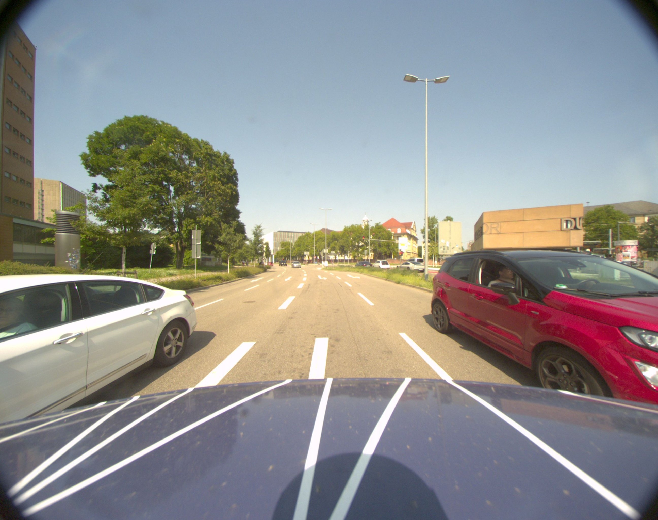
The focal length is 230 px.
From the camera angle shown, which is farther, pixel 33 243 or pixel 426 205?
pixel 33 243

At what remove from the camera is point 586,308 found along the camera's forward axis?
7.31ft

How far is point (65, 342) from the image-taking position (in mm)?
2207

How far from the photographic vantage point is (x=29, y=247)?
19.7 meters

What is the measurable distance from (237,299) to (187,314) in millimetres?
7133

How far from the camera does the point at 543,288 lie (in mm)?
3465

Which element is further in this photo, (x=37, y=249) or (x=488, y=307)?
(x=37, y=249)

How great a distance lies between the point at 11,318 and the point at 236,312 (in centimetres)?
601

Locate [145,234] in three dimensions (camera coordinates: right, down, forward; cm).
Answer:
(-865, -129, 1083)

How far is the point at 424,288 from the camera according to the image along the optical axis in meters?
11.1

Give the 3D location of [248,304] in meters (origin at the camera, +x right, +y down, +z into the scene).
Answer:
(-3.33, 1.69, 9.43)

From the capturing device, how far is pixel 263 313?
755cm

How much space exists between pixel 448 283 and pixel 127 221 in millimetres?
11598

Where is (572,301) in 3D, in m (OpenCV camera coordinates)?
(3.47, 0.56, 3.31)

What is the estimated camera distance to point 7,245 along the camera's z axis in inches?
685

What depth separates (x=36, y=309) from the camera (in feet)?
6.83

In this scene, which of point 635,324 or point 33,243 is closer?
point 635,324

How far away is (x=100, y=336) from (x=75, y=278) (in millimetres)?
15332

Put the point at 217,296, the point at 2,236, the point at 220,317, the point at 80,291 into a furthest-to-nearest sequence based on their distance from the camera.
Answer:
the point at 2,236, the point at 217,296, the point at 220,317, the point at 80,291

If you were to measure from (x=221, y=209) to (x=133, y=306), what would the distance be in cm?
3512

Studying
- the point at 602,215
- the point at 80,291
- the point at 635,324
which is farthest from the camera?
the point at 602,215

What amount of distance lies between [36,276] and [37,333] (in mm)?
14855

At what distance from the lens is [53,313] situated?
2.21m
